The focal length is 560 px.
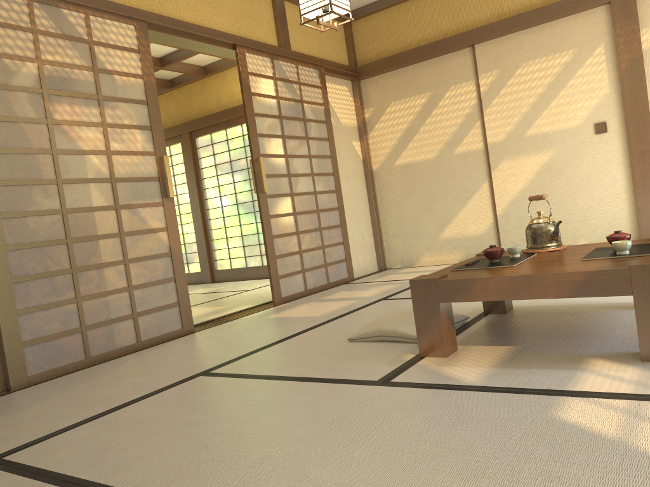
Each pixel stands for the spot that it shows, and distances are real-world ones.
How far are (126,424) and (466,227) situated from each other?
460cm

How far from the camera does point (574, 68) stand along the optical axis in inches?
207

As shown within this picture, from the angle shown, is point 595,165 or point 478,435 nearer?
point 478,435

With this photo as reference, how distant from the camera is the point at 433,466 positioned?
1442mm

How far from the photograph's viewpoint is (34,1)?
336 centimetres

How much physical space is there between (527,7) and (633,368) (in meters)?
4.49

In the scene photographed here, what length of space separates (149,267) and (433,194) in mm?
3444

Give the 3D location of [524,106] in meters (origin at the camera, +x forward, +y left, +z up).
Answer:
(5.56, -1.97, 1.35)

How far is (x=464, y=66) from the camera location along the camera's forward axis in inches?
231

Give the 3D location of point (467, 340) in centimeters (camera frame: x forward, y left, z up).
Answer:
(268, -68, -46)

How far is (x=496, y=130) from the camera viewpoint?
18.8ft

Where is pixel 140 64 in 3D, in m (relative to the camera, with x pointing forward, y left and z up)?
(3.96, 1.30, 1.26)

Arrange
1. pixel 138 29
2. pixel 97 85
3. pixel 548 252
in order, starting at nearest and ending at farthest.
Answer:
1. pixel 548 252
2. pixel 97 85
3. pixel 138 29

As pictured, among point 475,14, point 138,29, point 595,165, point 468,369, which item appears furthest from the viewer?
point 475,14

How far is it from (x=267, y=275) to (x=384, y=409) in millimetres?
5849

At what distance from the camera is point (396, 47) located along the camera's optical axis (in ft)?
20.5

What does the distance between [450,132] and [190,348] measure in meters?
3.82

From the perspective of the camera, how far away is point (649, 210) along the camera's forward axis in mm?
4987

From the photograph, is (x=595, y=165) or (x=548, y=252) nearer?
(x=548, y=252)

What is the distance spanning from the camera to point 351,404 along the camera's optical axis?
2007 millimetres

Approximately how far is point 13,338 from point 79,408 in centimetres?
88

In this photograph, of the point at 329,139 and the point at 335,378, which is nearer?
the point at 335,378

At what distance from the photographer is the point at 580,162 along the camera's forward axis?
533 centimetres
